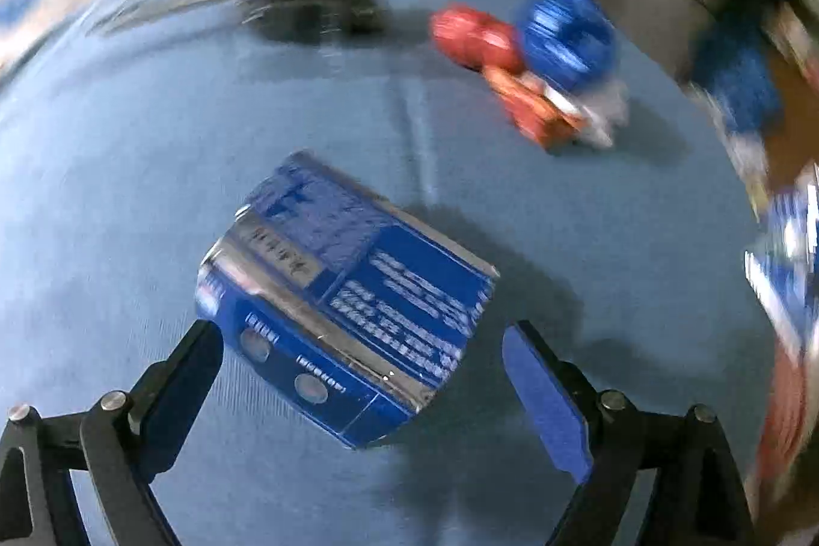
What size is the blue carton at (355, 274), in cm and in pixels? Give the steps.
True size ≈ 7.2 cm
Opposite edges: (276, 389), (401, 210)
Apparent size = √((401 - 276)² + (389 - 210)²) = 218 px
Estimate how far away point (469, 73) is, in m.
0.26
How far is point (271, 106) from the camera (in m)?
0.21
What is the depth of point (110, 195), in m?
0.17
